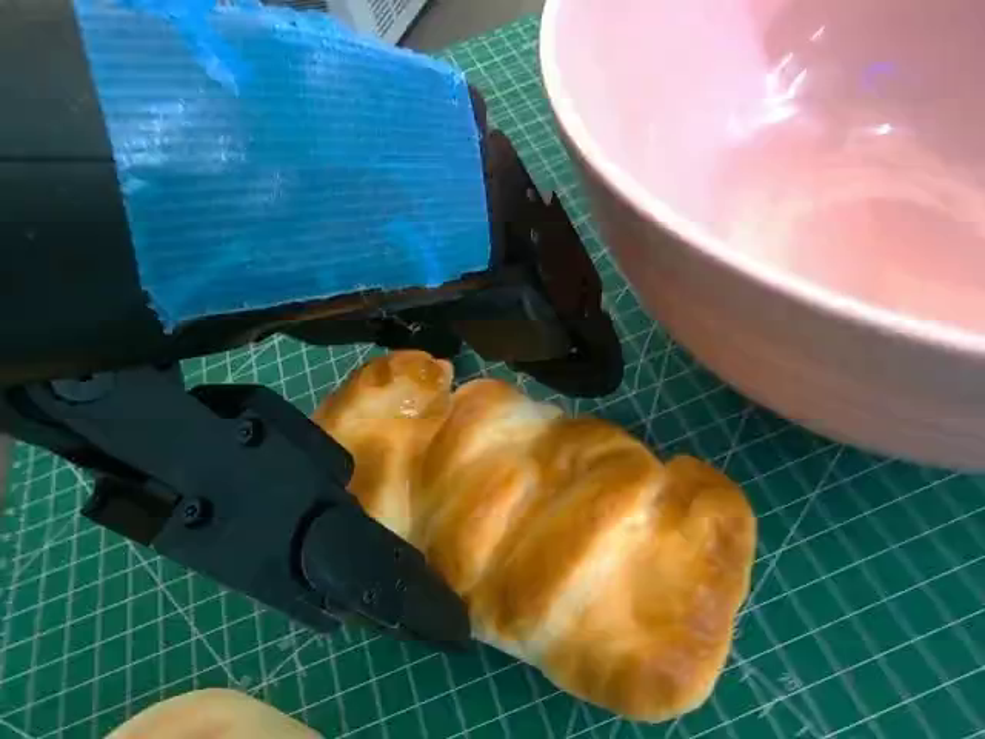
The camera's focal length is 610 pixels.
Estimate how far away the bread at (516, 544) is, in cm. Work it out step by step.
Real span: about 5.5 cm
Edges: (477, 638), (572, 415)
Apparent span = sqrt((572 - 477)^2 + (638 - 415)^2) = 242 px
Depth = focal length * real span / apparent span = 610 * 5.5 / 242 = 13.9 cm
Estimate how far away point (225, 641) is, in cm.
16.9
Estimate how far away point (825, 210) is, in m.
0.199
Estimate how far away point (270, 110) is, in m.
0.061
